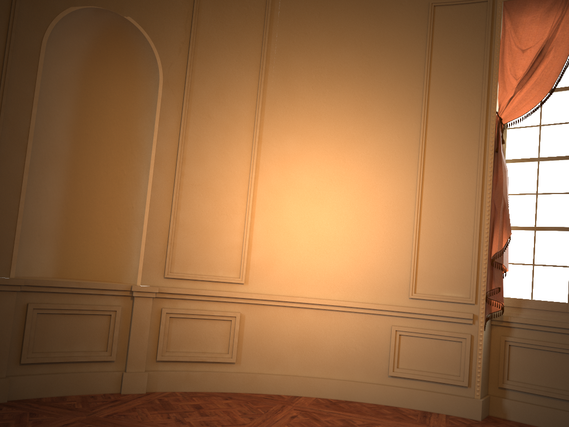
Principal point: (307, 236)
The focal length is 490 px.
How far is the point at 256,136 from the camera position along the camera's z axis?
4.58 meters

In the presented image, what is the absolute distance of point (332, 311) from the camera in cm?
456

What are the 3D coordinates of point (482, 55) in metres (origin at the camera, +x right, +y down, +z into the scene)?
(1.60, -1.65, 4.51)

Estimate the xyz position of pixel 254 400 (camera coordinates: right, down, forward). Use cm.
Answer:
(-45, 139, 418)

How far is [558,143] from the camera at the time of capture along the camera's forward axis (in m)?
4.32

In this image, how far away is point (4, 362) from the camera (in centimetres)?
356

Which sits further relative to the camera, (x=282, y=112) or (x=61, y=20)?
(x=282, y=112)

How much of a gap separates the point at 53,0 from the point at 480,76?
11.9 ft

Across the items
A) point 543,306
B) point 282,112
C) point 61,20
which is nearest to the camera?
point 61,20

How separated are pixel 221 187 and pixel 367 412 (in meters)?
2.33

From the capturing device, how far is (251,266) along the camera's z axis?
4.52 metres

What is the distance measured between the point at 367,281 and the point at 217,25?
8.98 feet

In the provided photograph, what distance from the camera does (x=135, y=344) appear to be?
4.10 meters

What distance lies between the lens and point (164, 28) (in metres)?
4.35

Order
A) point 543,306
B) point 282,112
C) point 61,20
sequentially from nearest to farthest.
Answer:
point 61,20
point 543,306
point 282,112

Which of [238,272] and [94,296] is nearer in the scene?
[94,296]

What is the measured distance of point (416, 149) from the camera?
4.60m

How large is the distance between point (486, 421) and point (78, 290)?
353cm

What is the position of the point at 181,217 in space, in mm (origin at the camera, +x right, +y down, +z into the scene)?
(-1112, -169, 4353)

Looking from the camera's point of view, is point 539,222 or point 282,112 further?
point 282,112

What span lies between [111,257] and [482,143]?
346cm

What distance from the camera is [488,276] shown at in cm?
419

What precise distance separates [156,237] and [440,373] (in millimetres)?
2754
